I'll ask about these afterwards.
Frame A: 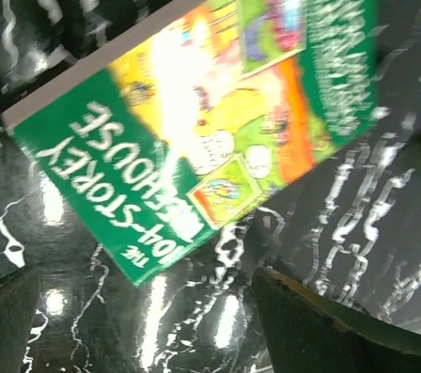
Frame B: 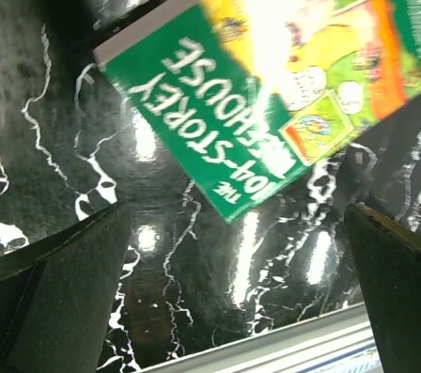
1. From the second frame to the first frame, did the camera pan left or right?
Right.
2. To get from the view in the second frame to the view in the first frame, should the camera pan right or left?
Right.
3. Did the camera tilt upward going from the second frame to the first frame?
Yes.
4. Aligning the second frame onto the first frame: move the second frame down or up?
Down.
